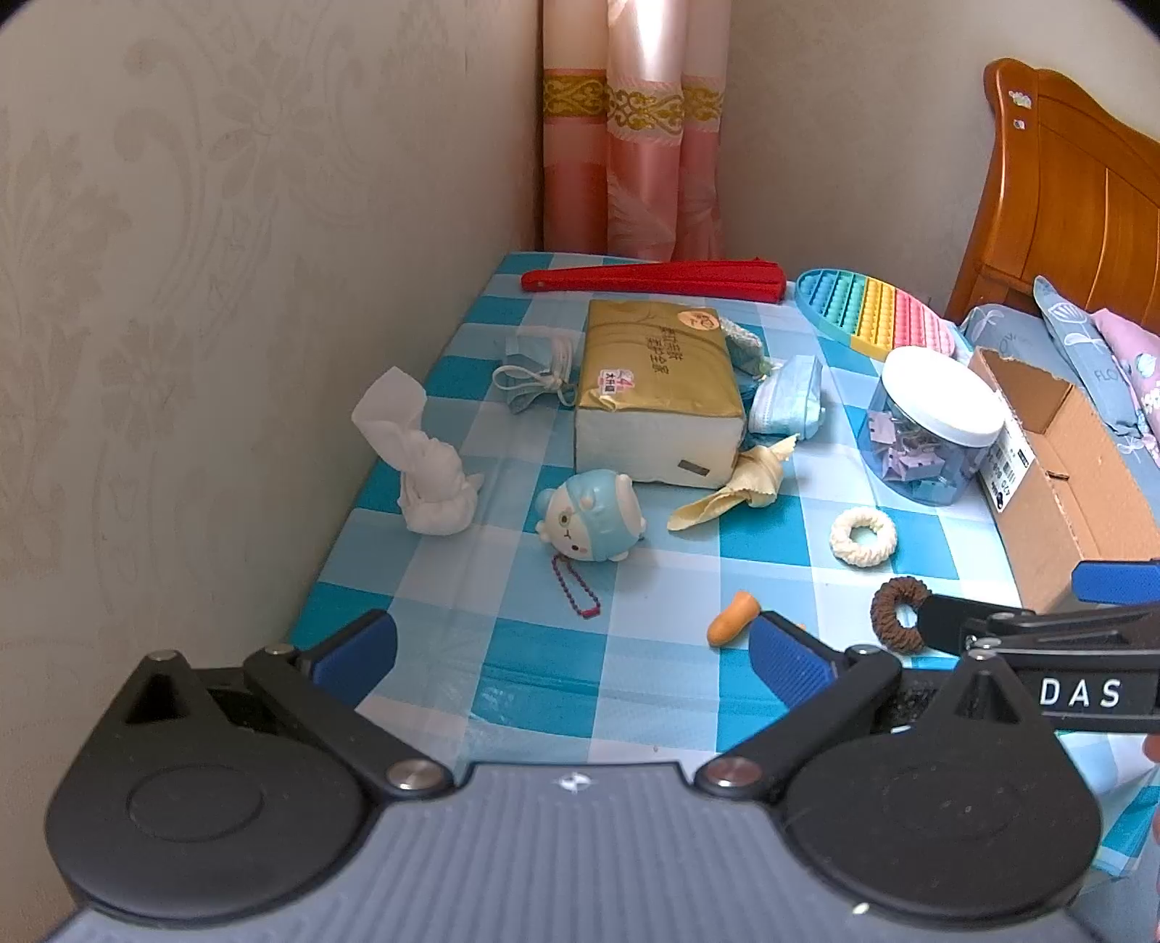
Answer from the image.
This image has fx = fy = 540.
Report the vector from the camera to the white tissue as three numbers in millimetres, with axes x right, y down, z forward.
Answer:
(-73, 4, 281)
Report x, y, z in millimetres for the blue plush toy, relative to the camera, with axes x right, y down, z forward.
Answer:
(7, 13, 262)
